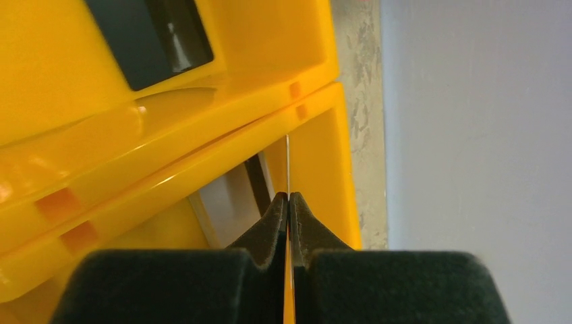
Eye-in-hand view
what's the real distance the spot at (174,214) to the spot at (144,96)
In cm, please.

A string stretched from the spot at (174,214) to the spot at (144,96) would measure 6.9 centimeters.

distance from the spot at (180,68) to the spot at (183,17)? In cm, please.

In the real scene, the spot at (180,68) and the spot at (183,17) are separated by 2.7 centimeters, point to point.

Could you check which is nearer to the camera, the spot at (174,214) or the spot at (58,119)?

In the comparison between the spot at (174,214) and the spot at (58,119), the closer to the camera is the spot at (58,119).

